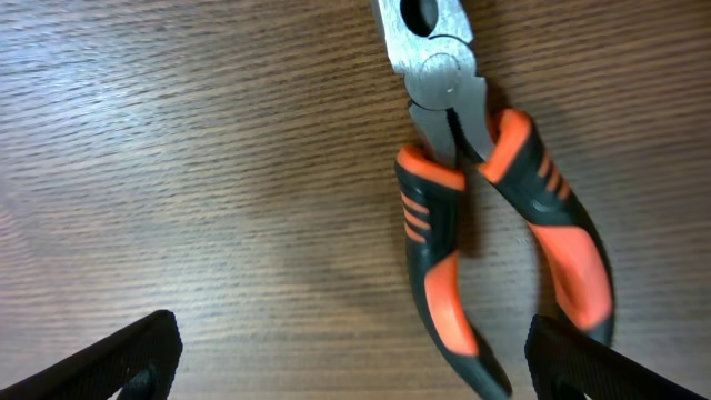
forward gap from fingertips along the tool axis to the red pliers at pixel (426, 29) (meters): 0.015
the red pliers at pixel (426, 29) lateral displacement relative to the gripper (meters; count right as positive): 0.016
